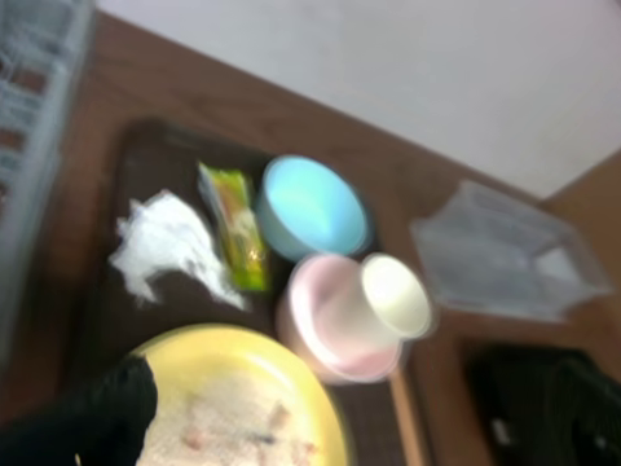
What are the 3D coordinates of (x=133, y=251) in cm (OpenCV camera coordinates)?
(-12.7, 1.4, 31.7)

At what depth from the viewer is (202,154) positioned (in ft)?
1.459

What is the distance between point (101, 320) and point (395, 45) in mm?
508

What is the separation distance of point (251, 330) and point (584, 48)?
69.0cm

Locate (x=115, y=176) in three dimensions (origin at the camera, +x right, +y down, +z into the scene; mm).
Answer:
(-165, -48, 373)

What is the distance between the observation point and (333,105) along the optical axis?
658mm

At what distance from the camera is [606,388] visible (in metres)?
0.070

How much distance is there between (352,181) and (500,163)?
45.0cm

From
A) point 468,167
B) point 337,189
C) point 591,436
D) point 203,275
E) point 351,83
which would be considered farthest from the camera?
point 468,167

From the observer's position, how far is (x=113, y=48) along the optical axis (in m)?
0.467

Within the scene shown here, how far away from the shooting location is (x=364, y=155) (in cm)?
63.0

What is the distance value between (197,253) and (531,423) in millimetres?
406

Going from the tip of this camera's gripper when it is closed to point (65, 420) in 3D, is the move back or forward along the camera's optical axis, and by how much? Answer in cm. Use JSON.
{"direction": "back", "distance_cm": 2.0}

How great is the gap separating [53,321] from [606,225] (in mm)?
1033

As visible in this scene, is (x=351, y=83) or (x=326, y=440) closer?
(x=326, y=440)

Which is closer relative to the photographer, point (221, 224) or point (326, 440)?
point (326, 440)

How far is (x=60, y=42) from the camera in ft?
1.316

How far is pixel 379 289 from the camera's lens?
1.225 ft

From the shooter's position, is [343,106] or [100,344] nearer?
[100,344]

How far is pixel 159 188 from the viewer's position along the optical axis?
39.1 centimetres

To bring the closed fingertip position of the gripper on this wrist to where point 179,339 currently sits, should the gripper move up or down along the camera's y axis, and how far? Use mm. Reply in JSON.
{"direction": "down", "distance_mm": 41}

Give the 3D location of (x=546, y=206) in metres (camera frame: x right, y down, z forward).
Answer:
(0.588, -0.066, 0.996)

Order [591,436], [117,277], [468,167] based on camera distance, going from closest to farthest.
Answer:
[591,436] → [117,277] → [468,167]

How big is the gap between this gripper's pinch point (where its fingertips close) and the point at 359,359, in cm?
29.4

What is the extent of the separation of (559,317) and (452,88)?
0.430 metres

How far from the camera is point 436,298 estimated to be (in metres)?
0.521

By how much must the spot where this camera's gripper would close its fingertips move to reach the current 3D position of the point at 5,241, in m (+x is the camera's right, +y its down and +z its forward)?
(-0.146, -0.030, 0.109)
